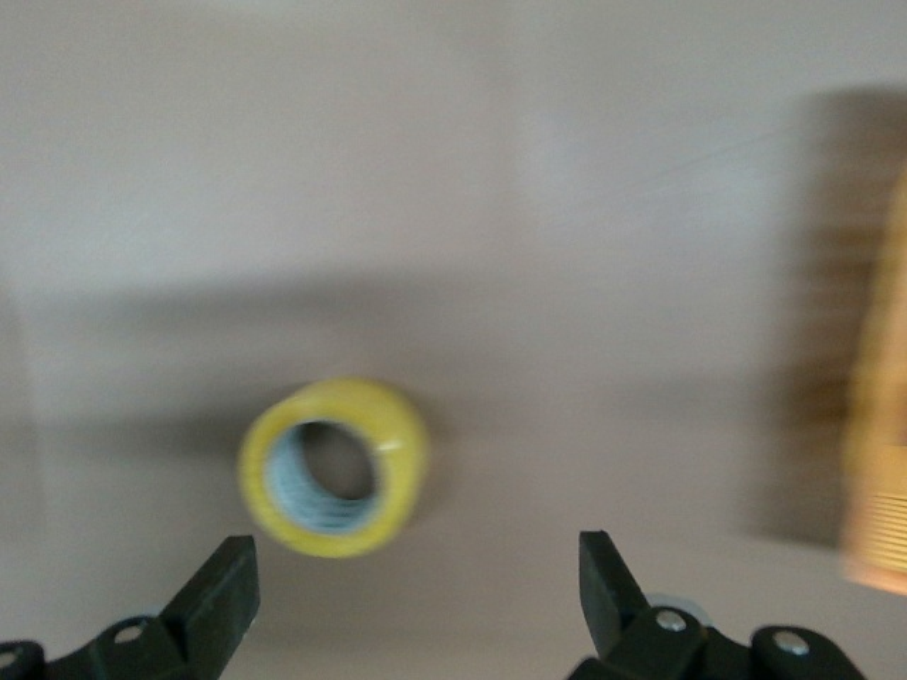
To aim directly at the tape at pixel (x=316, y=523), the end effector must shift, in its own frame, down.
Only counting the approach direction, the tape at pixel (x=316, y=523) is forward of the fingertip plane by 17.2cm.
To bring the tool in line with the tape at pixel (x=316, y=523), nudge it left.
